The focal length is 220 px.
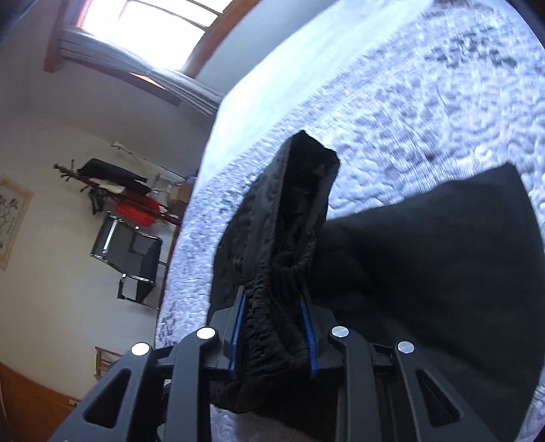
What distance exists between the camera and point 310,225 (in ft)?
0.40

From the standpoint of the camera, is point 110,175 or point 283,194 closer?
point 283,194

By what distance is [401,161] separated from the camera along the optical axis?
21.3 centimetres

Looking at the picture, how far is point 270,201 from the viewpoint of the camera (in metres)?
0.12

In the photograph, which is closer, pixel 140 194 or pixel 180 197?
pixel 140 194

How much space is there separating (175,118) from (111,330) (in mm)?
2238

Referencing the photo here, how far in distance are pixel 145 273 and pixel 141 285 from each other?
0.437 ft

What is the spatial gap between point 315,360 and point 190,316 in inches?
19.47

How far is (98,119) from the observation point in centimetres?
177.7

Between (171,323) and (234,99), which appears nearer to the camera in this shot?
(171,323)

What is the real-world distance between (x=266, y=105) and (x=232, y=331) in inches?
31.02

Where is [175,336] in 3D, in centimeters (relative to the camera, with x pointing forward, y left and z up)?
(49.0, 26.0, -30.6)

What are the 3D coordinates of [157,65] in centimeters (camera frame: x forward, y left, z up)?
(140.6, 101.5, 141.0)

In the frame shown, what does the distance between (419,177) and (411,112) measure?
110 millimetres

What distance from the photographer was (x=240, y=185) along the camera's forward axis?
21.92 inches

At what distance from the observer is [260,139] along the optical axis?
0.61m

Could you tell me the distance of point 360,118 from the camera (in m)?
0.30

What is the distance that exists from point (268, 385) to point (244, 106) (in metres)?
1.06

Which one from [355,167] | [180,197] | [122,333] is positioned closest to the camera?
[355,167]

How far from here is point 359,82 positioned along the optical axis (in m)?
0.35

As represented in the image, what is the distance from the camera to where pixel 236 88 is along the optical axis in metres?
1.23

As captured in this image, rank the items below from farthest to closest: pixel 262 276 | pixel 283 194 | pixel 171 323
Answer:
1. pixel 171 323
2. pixel 283 194
3. pixel 262 276

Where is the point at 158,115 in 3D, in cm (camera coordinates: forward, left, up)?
(193.1, 119.7, 113.7)
